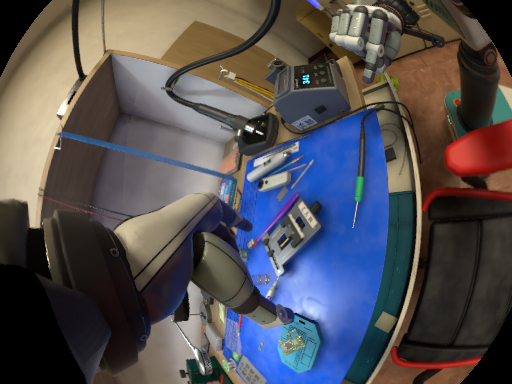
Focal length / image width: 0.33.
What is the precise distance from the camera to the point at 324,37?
2.598ft

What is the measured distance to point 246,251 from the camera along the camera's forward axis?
1.355 ft

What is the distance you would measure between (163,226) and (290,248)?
248mm

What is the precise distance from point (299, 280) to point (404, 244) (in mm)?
196

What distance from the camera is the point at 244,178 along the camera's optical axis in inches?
20.36

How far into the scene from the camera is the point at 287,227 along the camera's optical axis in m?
0.285

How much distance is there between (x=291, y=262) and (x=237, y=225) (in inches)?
6.82

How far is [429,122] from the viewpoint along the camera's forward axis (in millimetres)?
520

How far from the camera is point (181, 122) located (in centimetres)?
61.8

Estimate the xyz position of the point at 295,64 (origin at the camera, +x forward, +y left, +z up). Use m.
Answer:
(1.255, -0.375, 1.210)

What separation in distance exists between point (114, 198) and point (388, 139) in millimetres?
859

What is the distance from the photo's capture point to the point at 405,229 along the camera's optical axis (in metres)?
0.201

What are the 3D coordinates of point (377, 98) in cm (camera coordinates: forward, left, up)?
(27.6, -28.0, 21.6)

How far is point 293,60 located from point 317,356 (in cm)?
189.4

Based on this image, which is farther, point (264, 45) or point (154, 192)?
point (264, 45)

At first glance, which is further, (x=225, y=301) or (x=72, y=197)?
(x=72, y=197)

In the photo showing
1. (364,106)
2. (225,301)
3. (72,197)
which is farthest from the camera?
(72,197)

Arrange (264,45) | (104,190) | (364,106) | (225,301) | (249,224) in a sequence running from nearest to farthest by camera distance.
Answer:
(225,301), (249,224), (364,106), (104,190), (264,45)

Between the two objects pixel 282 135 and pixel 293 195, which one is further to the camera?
pixel 282 135

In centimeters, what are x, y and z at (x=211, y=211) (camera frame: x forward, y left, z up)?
(10.6, 2.9, -1.3)

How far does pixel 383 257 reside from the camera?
158mm

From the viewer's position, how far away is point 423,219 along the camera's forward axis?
0.530 meters

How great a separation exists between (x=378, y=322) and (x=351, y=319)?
101mm
